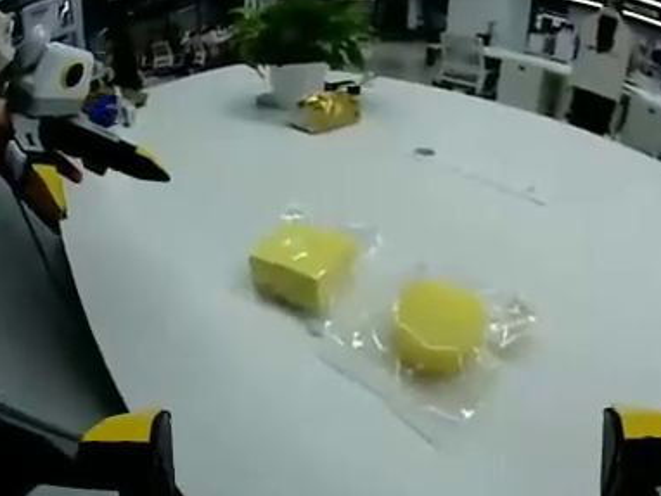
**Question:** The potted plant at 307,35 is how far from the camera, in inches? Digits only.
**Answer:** 29.0

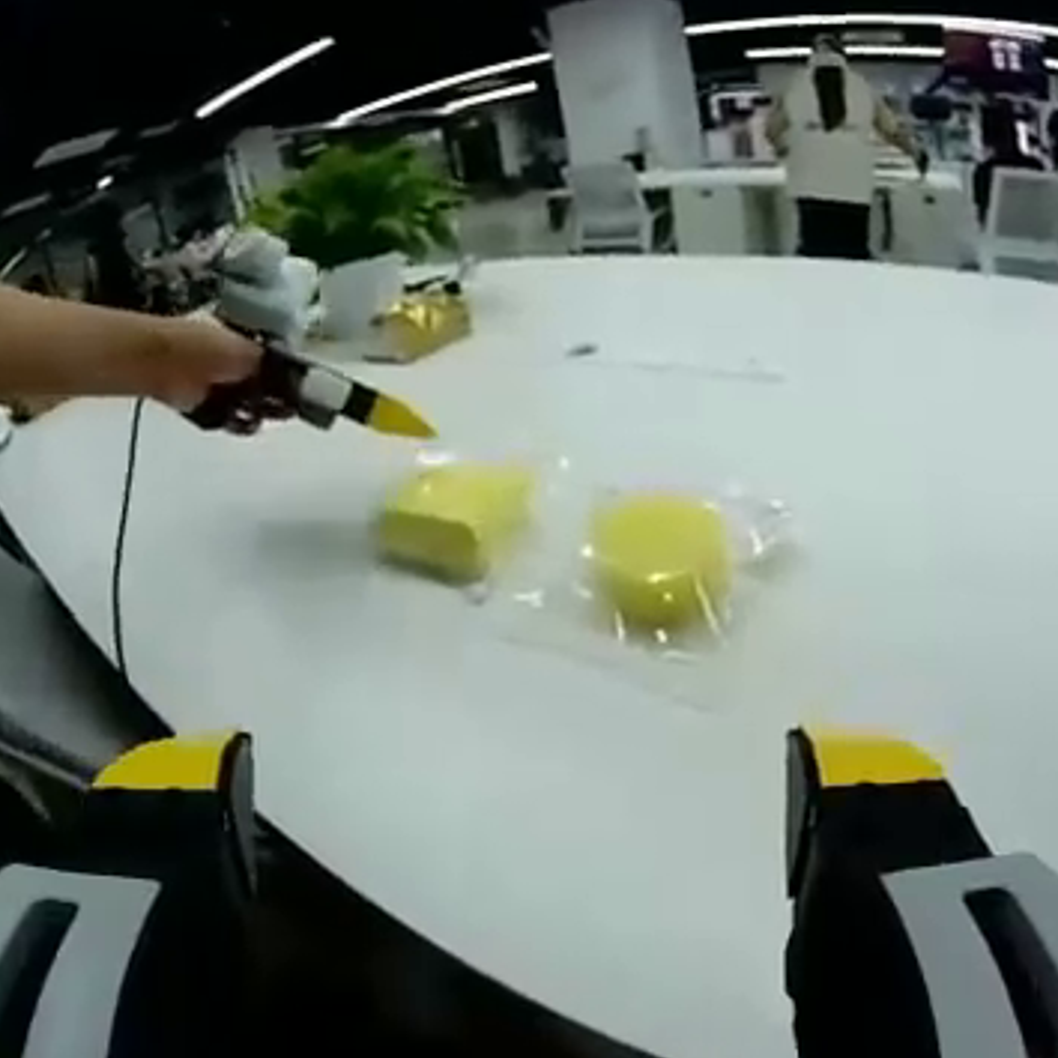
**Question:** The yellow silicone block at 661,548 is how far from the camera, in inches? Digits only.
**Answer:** 12.8

